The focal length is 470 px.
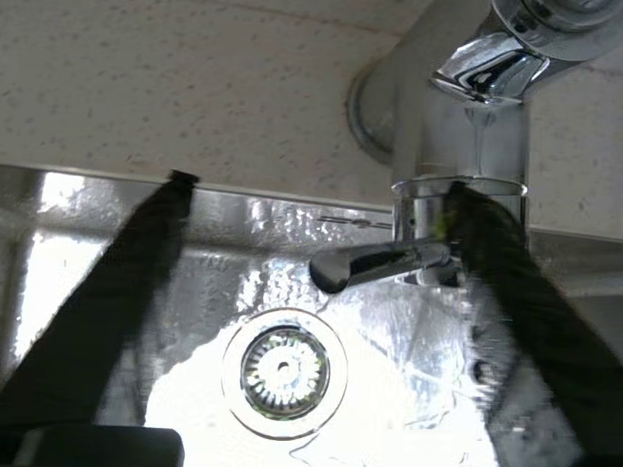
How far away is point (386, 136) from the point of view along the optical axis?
8.71 inches

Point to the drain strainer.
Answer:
[283, 373]

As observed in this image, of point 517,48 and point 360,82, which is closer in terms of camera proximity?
point 517,48

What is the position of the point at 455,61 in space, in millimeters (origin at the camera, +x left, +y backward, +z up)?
(-46, -155, 54)

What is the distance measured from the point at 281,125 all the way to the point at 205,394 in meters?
0.277

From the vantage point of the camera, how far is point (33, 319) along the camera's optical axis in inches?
14.68

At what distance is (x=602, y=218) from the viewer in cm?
26.5

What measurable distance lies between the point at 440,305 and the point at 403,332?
44mm

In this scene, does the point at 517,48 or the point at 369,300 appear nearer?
the point at 517,48

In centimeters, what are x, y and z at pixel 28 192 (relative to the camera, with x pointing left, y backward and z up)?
(15.9, -25.4, 2.3)

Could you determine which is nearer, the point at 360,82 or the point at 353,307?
the point at 360,82

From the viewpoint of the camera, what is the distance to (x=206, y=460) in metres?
0.410

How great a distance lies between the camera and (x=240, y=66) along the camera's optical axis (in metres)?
0.226

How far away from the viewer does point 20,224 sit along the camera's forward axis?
33.8cm

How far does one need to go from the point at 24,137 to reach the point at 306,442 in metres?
0.348

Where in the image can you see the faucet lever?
[374, 264]

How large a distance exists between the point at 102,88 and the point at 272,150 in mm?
85

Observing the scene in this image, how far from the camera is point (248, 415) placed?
0.419 m

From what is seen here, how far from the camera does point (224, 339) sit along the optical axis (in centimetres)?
41.5
